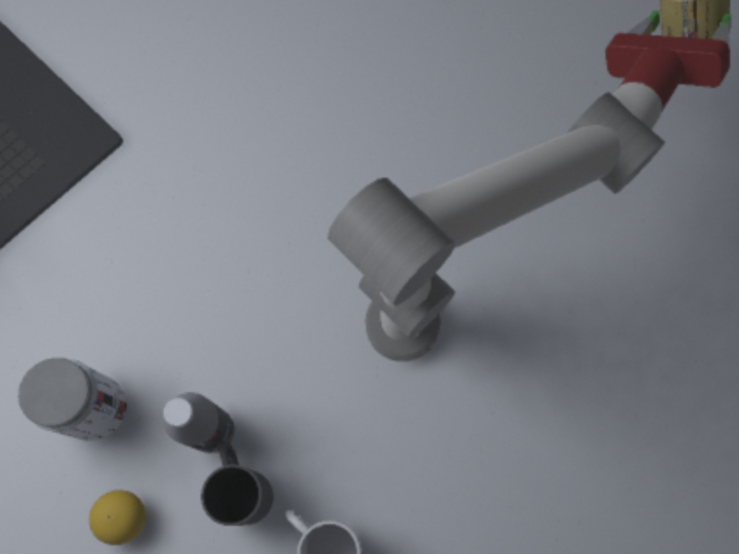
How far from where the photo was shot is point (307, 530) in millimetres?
930

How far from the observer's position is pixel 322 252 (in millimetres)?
1122

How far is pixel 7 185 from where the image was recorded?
3.745 ft

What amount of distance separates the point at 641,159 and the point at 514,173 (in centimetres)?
17.3

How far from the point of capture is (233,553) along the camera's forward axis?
3.288ft

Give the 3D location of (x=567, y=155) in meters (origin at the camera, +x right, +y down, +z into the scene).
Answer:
(0.201, -0.122, 0.803)

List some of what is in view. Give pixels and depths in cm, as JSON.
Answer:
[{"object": "jar", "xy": [71, 400], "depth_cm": 92.6}, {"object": "mug", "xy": [326, 549], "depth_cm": 99.8}]

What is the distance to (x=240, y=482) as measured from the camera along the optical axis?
3.361 feet

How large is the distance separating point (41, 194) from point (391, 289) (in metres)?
0.68

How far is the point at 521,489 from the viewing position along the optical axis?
1.02m

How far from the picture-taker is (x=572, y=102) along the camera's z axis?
1.19 m

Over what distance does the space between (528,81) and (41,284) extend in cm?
75.6

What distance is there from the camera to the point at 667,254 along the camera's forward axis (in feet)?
3.66

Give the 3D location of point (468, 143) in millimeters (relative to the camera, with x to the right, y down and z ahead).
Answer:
(146, -195, 1170)
